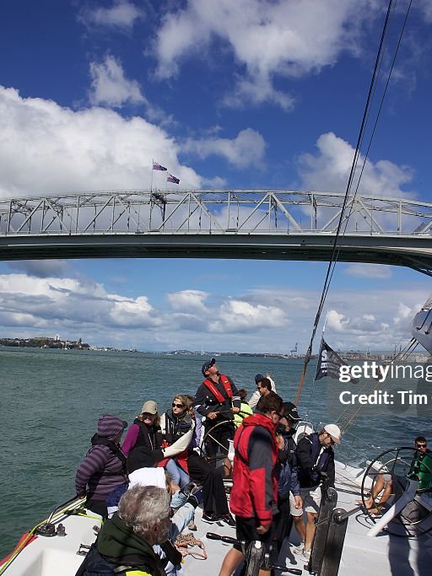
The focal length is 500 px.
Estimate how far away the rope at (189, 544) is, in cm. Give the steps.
Endpoints: (175, 546), (205, 546)
Actual size: about 31.0 cm
Size in the image = 205 - 175 = 30 px
Distance from the camera = focal length * actual size / size in the image = 500 * 31.0 / 30 = 516.7 cm
